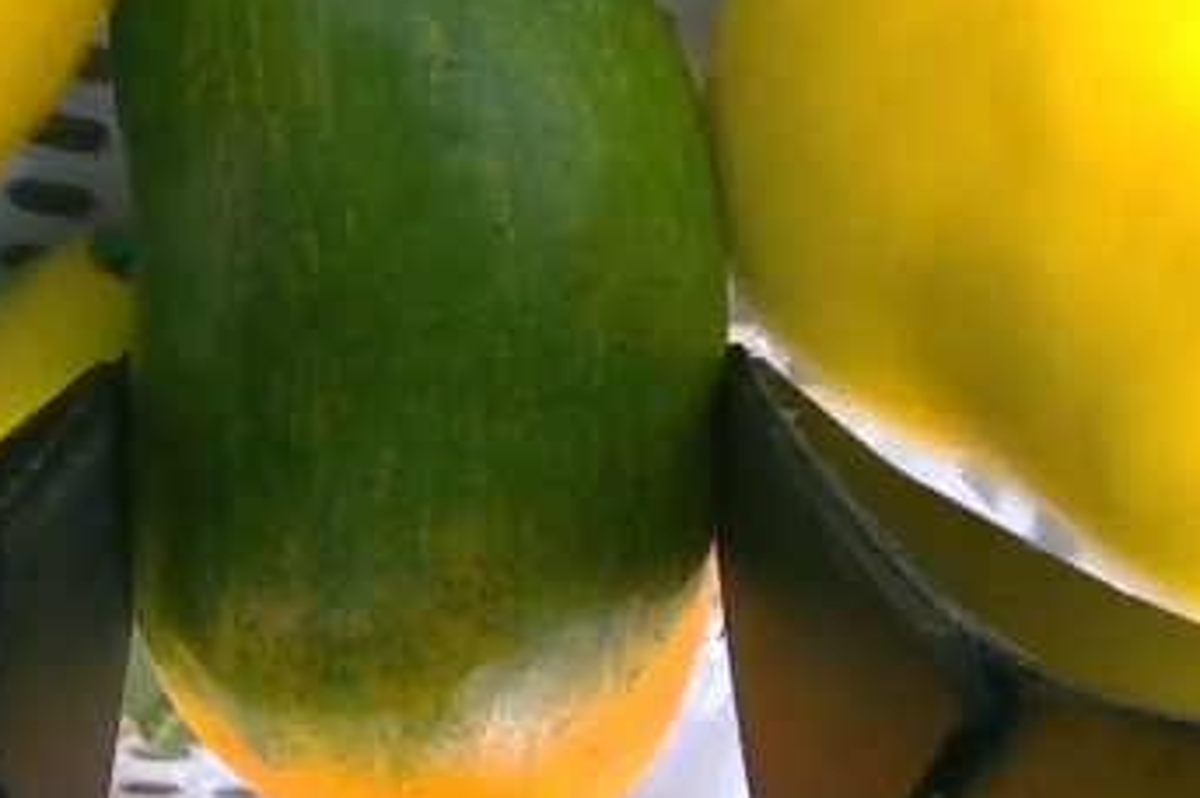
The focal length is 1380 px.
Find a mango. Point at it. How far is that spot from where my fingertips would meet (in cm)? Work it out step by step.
Where the fingertips would meet: pixel (434, 394), depth ≈ 14.9 cm
Mango: pixel (414, 148), depth ≈ 11.6 cm
Forward = object depth - fingertip depth = 11.6 - 14.9 = -3.3 cm
Right of the fingertips ≈ -0.1 cm
Down from the fingertips ≈ -2.5 cm
Straight-line distance = √(forward² + right² + down²) = √((-3.3)² + (-0.1)² + (-2.5)²) = 4.1 cm
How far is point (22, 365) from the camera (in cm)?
15.5
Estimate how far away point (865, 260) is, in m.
0.127
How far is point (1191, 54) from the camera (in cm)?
11.1
